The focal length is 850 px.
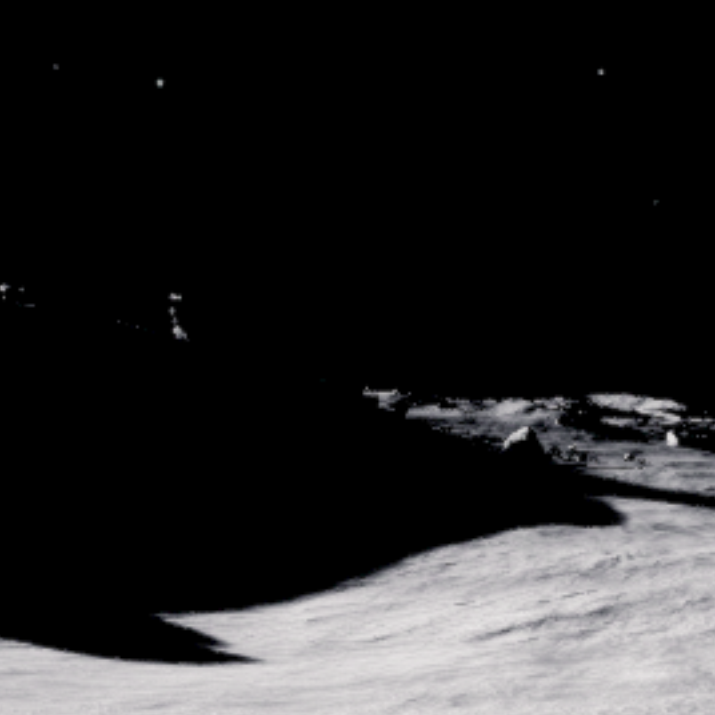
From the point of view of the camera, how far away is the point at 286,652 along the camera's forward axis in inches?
752

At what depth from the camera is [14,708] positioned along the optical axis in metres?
10.9

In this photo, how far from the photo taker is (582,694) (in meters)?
10.9

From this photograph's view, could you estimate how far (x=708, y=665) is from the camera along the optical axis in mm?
13048

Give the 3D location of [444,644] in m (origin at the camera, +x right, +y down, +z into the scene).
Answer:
(2.03, 6.77, 18.92)

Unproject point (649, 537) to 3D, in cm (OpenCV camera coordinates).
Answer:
(1471, 925, 4147)

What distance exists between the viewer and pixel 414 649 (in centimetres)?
1840

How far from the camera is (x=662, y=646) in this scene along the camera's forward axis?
618 inches

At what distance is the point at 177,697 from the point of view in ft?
39.3

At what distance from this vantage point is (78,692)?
12.7 metres

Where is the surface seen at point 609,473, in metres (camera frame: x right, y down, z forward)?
(22.71, 10.94, 75.56)

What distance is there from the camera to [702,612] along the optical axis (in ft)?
65.4
